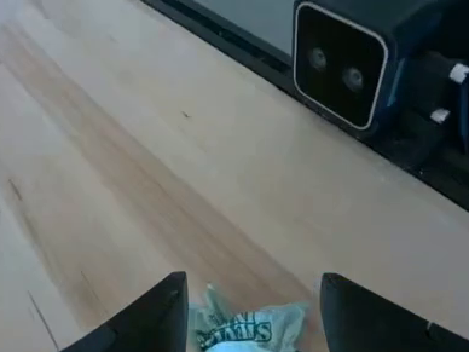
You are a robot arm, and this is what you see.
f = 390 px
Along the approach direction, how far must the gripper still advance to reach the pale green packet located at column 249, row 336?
About 0.7 inches.
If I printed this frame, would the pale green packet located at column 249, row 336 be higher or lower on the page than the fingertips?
Lower.
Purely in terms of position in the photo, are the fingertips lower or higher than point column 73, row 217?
Lower.
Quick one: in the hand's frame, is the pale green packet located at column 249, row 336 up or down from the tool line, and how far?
1.1 inches down.
